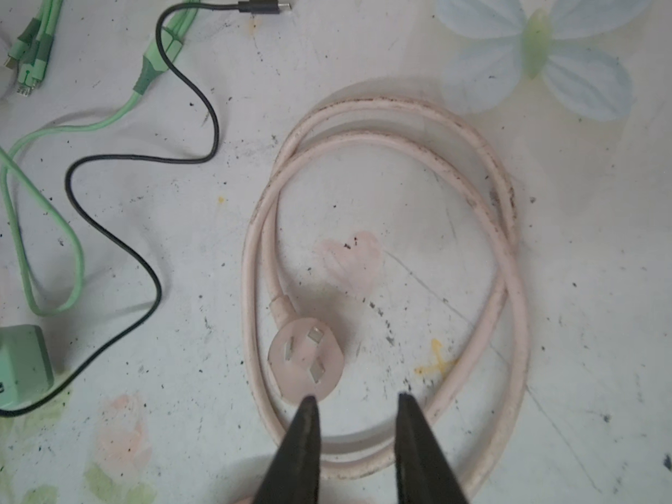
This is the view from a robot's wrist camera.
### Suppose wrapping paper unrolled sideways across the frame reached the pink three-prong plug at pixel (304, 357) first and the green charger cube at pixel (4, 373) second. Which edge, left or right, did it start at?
right

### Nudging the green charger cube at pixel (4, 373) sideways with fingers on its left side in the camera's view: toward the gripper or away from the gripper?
toward the gripper

